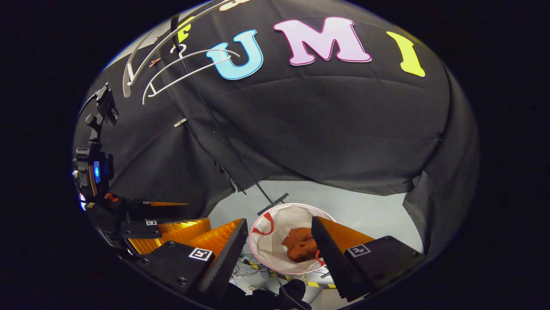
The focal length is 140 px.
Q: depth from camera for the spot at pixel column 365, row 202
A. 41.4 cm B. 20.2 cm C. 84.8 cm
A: C
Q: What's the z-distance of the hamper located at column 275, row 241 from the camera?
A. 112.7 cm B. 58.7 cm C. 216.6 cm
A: B
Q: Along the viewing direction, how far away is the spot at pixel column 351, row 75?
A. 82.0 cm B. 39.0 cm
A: B
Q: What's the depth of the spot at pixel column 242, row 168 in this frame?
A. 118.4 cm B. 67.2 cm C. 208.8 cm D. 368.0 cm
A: A
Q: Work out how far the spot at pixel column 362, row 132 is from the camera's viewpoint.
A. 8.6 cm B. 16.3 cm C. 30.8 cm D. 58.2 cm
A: D
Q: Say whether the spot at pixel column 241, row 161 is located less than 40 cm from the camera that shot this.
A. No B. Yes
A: A
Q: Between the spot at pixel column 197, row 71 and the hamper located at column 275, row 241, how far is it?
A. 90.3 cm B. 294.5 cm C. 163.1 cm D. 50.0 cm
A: A
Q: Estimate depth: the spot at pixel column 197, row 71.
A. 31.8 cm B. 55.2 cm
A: A
